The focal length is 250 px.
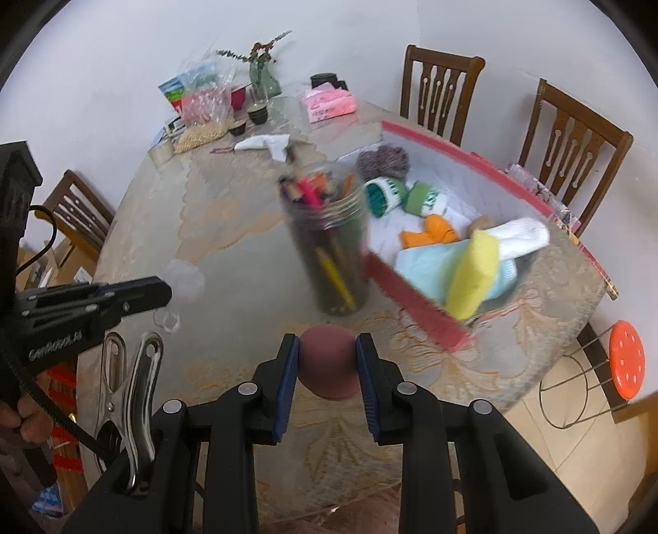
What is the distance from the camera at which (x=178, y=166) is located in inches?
22.69

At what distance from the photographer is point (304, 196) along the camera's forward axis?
0.477 ft

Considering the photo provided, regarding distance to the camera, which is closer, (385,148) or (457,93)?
(385,148)

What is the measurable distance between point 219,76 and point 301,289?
2.512 feet

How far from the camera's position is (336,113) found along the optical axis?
22.69 inches

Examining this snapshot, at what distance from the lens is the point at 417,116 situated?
3.198ft

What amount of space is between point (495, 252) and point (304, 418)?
20.7 centimetres

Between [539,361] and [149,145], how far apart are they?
1514 millimetres

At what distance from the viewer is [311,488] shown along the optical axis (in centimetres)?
15.6

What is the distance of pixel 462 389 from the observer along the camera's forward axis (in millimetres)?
187

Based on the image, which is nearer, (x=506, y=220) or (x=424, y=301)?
(x=424, y=301)

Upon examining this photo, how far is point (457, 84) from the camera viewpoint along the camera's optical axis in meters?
0.69

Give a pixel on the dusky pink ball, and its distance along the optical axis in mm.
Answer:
[328, 362], 112 mm

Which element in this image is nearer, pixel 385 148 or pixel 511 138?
pixel 385 148

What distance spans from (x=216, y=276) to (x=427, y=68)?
117.1cm

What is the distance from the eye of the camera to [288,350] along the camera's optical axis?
0.10m

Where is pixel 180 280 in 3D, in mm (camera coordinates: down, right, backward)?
(3, -108, -162)

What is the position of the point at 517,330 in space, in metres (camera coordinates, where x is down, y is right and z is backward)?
(0.057, 0.197, -0.206)
